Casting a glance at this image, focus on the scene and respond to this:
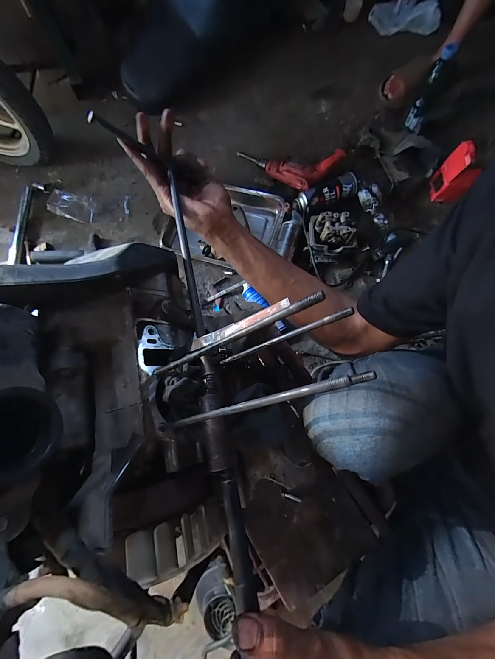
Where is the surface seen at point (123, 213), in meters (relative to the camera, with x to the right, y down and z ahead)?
(-0.412, -0.385, 0.874)

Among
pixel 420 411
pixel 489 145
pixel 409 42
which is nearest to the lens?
pixel 420 411

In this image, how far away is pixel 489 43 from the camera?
2.819ft

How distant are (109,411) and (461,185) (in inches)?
39.46

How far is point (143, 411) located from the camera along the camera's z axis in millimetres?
232

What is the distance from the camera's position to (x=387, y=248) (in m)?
0.774

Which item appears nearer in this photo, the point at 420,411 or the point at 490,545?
the point at 420,411

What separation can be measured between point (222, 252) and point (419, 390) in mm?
294

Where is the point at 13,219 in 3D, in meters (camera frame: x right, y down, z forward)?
(-0.770, -0.364, 0.868)

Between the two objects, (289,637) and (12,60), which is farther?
(12,60)

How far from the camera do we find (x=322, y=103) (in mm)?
918

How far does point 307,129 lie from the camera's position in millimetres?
866

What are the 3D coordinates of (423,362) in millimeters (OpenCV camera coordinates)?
(232, 43, 347)

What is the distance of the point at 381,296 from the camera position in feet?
1.121

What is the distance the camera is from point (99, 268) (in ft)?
0.757

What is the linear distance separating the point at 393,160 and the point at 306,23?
2.044ft

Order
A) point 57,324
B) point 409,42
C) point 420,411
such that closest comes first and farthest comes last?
point 57,324 < point 420,411 < point 409,42

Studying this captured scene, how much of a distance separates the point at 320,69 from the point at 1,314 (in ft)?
4.281

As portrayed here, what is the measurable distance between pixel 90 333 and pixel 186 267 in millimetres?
122

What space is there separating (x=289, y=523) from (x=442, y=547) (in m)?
0.189

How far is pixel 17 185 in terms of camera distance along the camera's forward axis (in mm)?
899

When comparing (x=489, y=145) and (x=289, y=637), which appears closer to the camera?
(x=289, y=637)

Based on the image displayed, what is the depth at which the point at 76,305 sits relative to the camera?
24.5 centimetres
